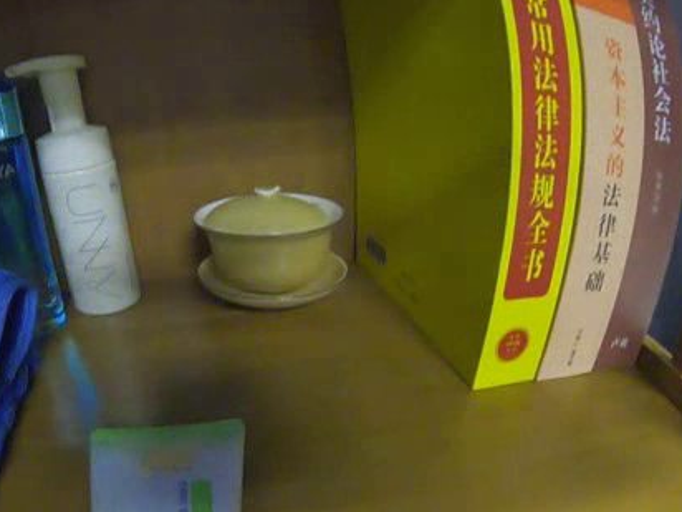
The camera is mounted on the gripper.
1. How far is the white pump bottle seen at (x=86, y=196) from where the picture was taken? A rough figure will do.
11 inches
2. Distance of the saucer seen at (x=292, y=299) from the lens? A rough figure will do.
12 inches
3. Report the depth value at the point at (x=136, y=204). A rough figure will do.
13 inches
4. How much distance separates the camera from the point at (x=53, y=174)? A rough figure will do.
11 inches
